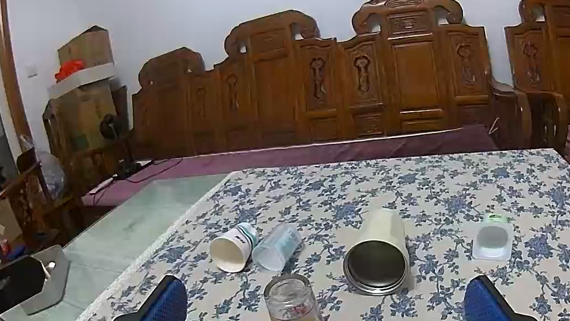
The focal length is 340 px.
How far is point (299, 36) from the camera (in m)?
1.612
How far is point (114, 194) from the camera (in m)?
1.473
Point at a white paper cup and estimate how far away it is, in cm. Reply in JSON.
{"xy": [232, 247], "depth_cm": 56.9}
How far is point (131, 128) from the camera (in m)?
2.080
